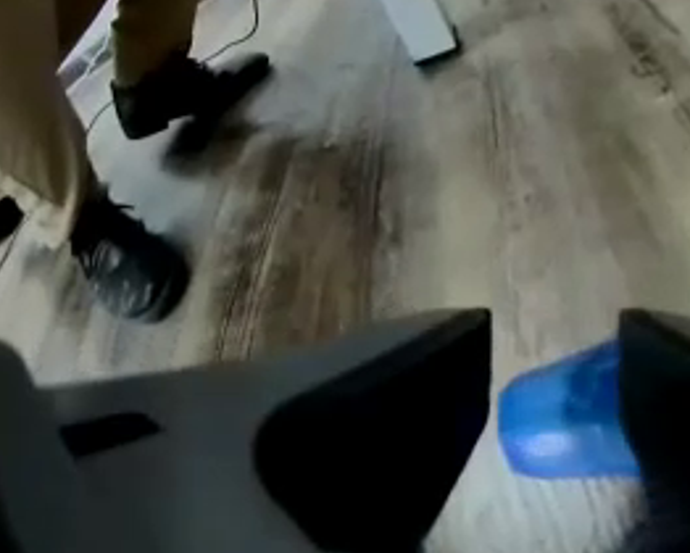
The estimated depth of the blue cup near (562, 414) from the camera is 15.0 cm.
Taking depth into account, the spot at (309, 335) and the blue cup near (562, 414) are 20.1 cm apart.
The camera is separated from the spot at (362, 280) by 31.4 cm.
